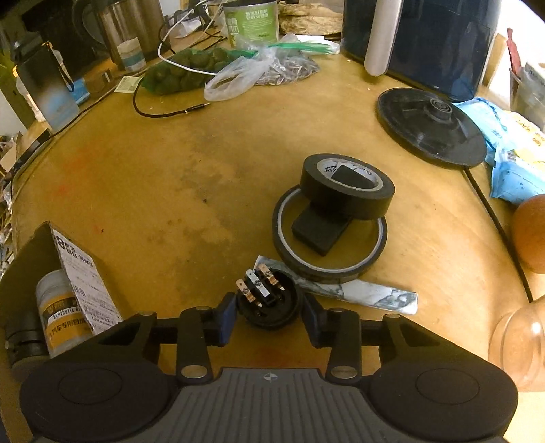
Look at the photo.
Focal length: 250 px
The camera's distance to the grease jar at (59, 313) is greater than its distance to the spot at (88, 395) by 7.9 cm.
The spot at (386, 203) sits 16.6 cm from the camera.
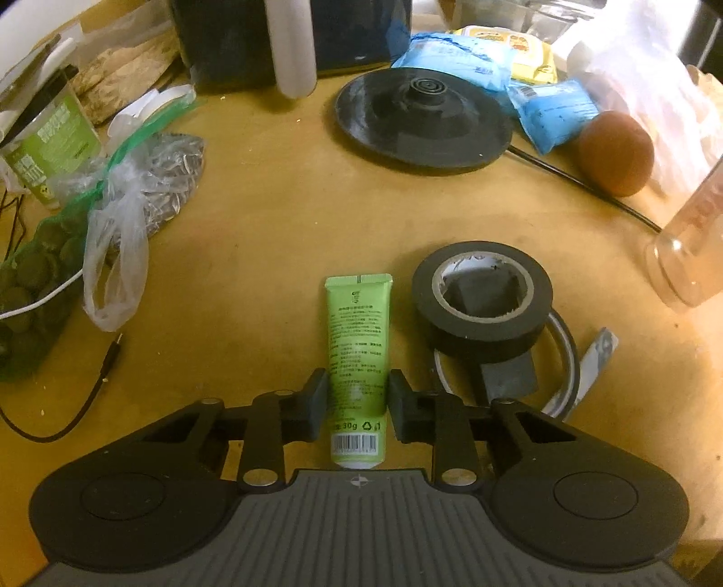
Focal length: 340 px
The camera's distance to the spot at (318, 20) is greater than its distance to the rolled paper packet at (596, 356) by 5.4 cm.
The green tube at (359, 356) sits 14.7 cm from the camera.
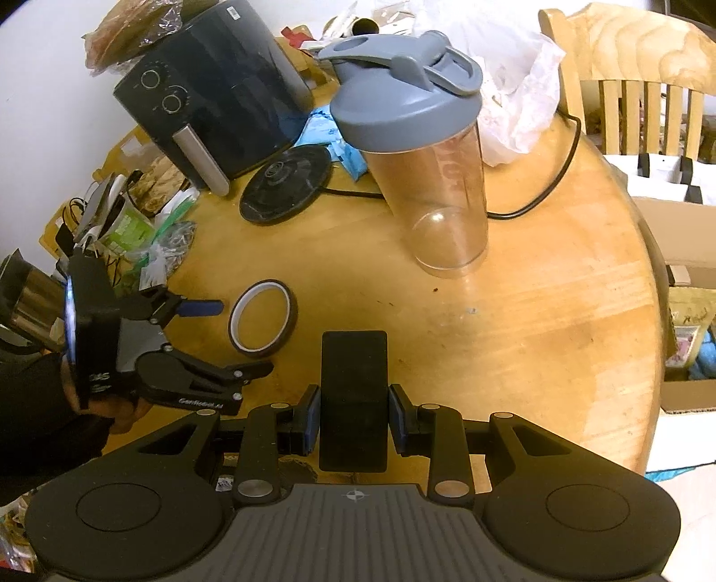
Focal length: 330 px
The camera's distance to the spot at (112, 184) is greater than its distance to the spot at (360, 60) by 34.1 cm.
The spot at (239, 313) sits 37.4 cm from the camera.
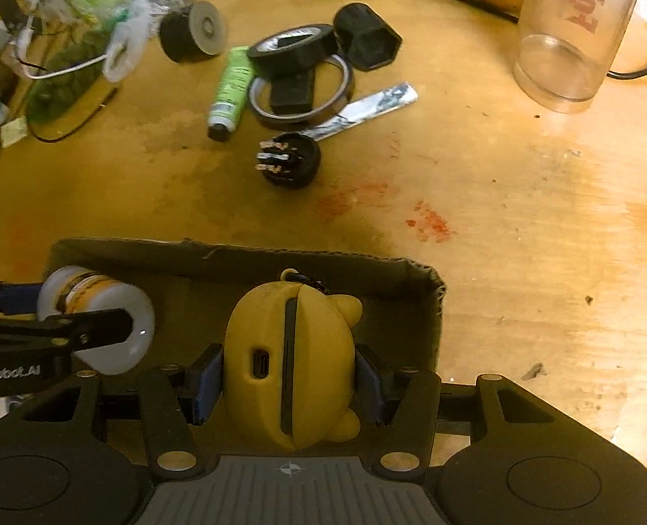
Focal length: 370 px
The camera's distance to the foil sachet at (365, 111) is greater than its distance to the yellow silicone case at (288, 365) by 14.1 cm.
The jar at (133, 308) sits 19.2 cm from the camera.
